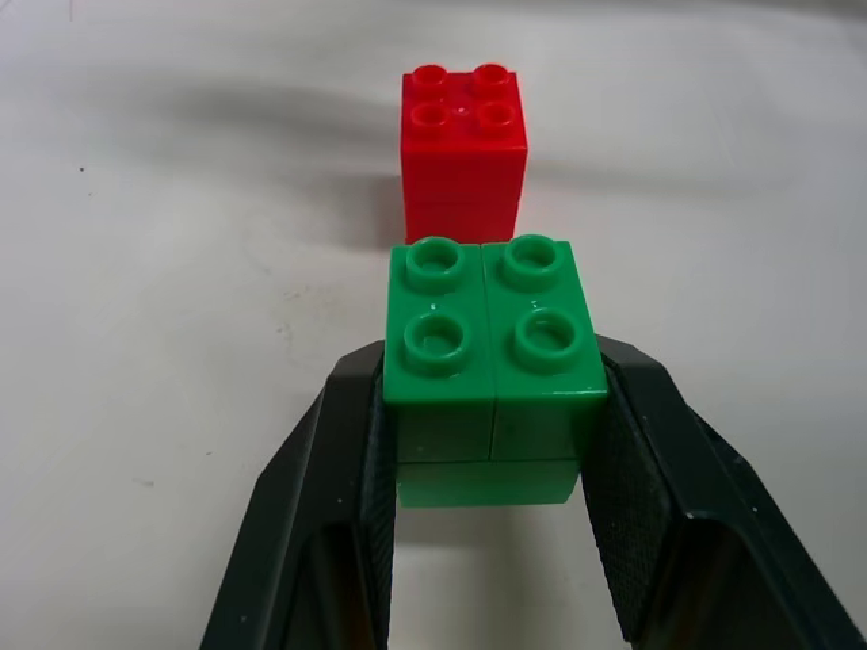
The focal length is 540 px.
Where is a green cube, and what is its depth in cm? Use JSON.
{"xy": [438, 385], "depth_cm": 7.6}
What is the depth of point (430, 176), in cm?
12.5
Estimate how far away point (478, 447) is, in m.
0.085
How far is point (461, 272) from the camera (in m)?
0.089
